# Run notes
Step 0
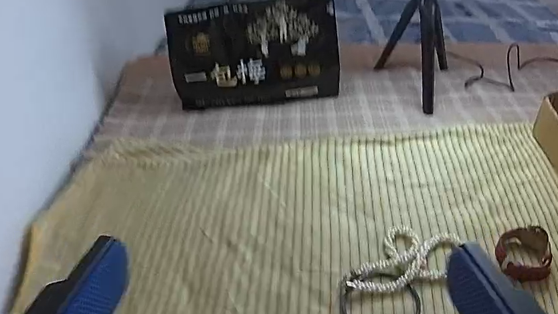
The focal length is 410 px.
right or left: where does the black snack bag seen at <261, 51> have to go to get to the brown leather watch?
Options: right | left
right
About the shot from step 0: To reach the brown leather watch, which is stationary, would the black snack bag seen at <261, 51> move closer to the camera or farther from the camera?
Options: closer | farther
closer
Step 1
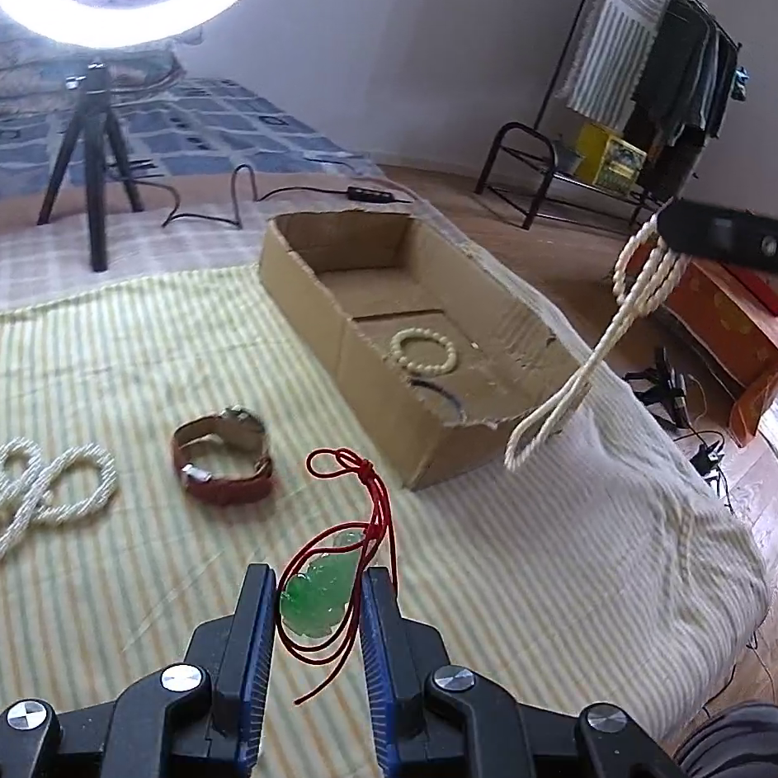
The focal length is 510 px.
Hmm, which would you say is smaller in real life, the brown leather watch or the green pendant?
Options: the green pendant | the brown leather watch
the green pendant
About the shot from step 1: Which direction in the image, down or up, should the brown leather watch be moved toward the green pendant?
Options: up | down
down
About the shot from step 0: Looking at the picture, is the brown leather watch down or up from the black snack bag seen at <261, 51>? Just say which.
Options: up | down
down
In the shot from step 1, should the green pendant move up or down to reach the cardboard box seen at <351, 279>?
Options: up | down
up
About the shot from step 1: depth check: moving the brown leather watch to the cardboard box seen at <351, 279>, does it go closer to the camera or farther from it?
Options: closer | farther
farther
